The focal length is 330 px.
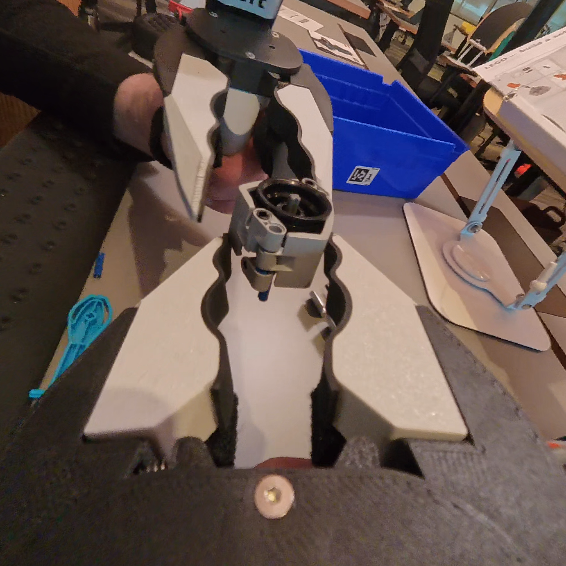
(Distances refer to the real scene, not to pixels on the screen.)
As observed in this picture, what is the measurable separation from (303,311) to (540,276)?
10.47 inches

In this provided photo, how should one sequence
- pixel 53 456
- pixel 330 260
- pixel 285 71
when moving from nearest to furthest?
pixel 53 456
pixel 330 260
pixel 285 71

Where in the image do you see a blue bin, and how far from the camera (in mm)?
(374, 130), 380 mm

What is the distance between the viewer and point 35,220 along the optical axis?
9.40 inches

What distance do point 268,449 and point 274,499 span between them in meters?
0.183

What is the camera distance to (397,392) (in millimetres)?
71

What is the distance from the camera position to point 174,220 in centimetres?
31.7

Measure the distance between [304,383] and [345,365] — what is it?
193 millimetres

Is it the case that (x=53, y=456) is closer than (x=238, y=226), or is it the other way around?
(x=53, y=456)

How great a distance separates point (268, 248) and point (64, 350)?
0.583ft

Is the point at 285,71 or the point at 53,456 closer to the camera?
the point at 53,456

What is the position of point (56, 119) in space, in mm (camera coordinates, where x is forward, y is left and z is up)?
(321, 228, 165)

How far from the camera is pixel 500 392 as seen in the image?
71 mm

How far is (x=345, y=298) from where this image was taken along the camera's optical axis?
98 mm

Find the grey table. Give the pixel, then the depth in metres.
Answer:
[523, 377], 0.355 metres

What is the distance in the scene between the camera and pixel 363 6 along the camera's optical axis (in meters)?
1.547

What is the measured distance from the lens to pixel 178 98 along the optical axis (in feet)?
0.490

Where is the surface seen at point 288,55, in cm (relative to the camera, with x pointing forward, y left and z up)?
(20.0, -0.3, 14.3)

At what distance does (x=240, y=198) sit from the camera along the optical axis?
12.3 centimetres

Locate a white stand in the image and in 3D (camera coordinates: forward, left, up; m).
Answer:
[481,284], at (0.427, -0.253, 0.000)
